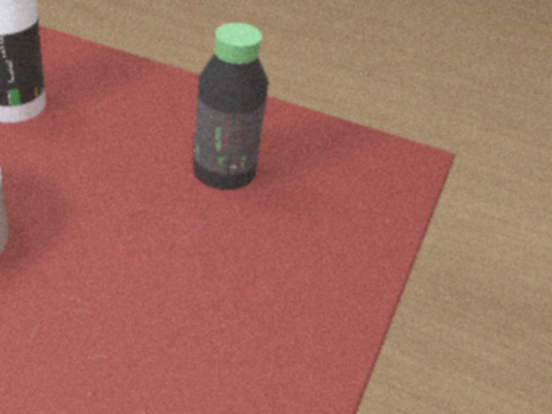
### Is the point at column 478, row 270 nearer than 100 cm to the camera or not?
No

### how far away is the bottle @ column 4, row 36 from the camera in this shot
51.8 cm

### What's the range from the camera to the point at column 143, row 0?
204.1 cm

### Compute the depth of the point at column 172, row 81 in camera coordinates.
63.9 cm

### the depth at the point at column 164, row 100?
61.6 cm

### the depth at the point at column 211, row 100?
49.2 cm

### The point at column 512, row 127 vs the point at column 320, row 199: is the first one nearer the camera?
No

